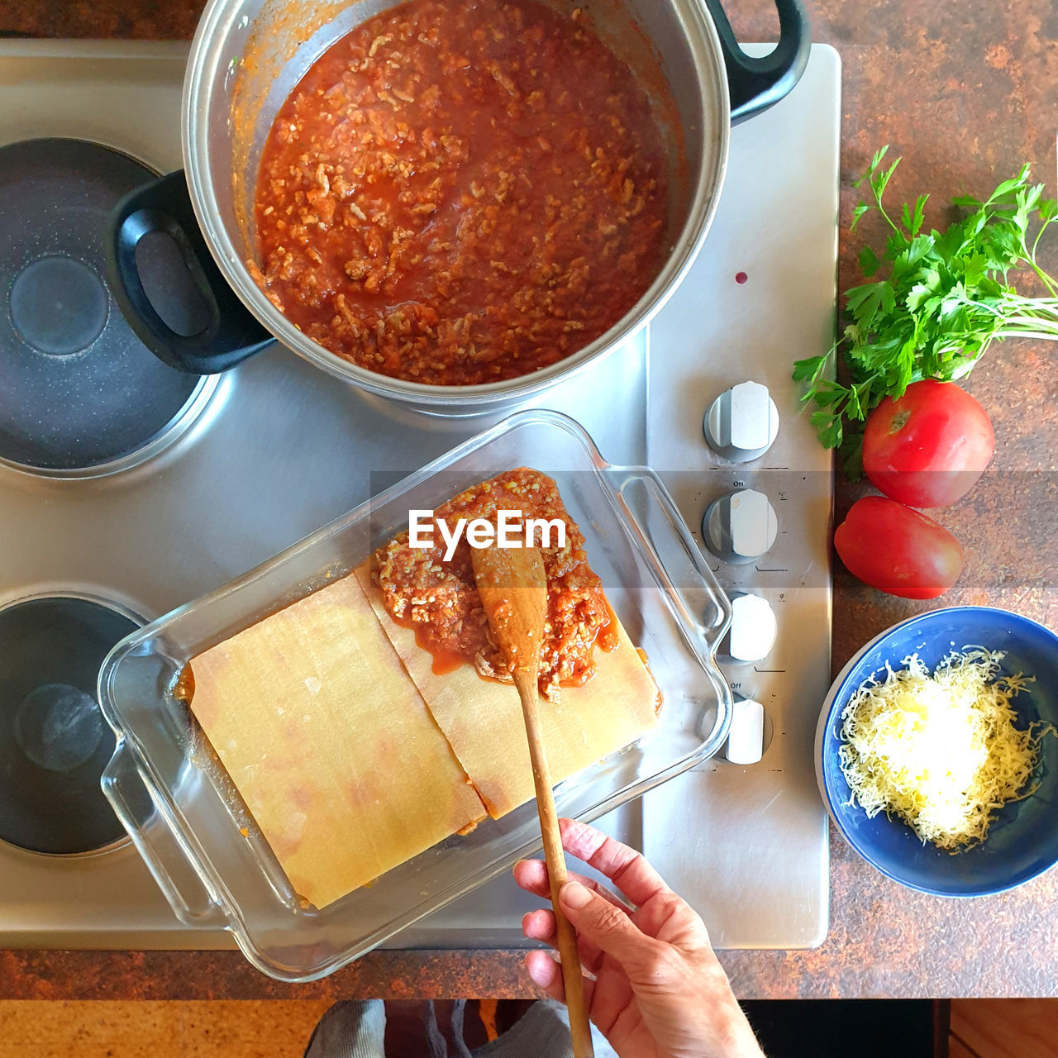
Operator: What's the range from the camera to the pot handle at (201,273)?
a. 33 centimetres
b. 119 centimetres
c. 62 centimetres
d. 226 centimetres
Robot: c.
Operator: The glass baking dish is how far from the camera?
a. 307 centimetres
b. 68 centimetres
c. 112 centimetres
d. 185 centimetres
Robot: b.
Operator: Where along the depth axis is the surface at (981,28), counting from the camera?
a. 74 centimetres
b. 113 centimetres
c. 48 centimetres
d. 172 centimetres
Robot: a.
